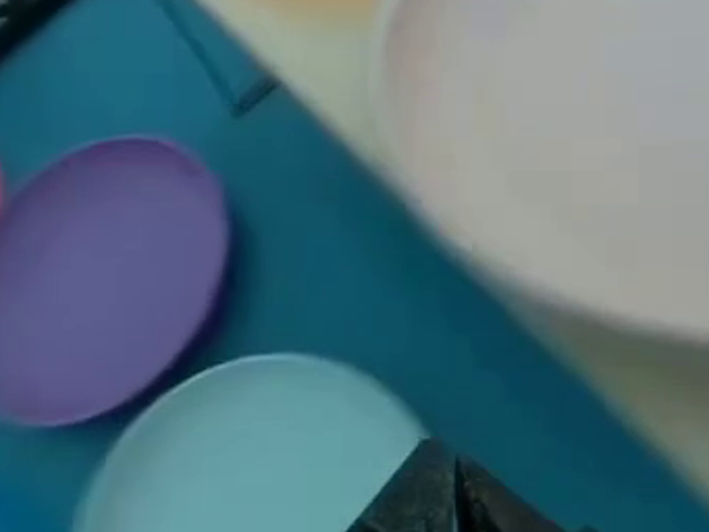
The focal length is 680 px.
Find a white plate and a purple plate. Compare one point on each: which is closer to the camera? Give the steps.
White plate: pixel (244, 470), depth ≈ 35.3 cm
Purple plate: pixel (96, 275), depth ≈ 42.6 cm
Depths: 35.3 < 42.6
Closer: white plate
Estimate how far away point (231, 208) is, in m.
0.425
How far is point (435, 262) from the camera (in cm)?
37.0
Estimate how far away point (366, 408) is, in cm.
33.9
